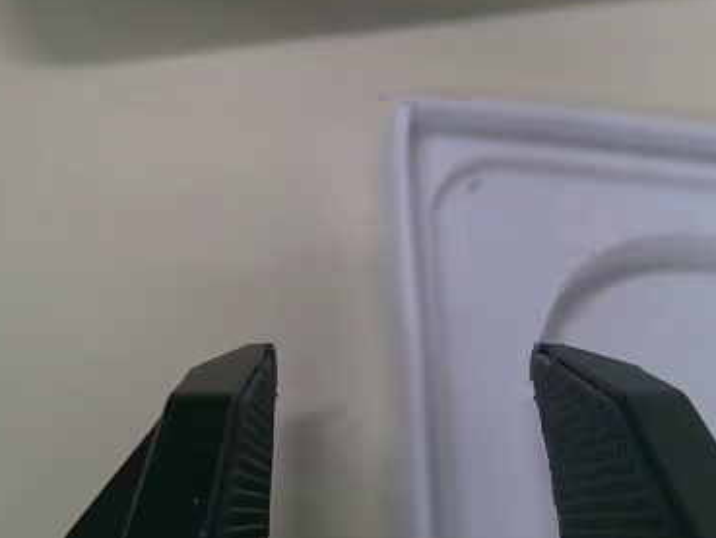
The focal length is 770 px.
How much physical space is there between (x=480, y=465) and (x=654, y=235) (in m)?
0.055

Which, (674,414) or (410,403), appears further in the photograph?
(410,403)

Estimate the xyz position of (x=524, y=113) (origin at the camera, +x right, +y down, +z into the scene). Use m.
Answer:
(0.029, -0.027, 0.134)

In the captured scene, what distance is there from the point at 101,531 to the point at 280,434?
1.73 inches

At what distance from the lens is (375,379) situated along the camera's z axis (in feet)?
0.365

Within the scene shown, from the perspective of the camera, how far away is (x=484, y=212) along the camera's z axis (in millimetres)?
129

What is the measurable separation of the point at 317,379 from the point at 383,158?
40 mm

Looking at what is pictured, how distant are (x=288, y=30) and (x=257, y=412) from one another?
0.081 m

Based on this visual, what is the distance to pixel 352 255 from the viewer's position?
12.0cm

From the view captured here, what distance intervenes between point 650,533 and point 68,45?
0.387 ft

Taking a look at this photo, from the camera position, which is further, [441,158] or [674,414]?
[441,158]

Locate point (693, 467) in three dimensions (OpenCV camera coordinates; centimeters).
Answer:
(3.0, 1.8, 6.7)

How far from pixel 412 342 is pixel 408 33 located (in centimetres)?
5.9

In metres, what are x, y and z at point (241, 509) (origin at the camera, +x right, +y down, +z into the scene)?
(-0.011, 0.022, 0.070)

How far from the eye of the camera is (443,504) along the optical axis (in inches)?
4.12

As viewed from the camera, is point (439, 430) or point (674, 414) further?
point (439, 430)

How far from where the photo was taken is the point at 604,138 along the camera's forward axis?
5.39 inches

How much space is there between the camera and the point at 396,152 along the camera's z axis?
12.9cm

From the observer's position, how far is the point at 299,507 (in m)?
0.101

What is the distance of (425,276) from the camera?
0.120 m

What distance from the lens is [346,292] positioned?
116mm
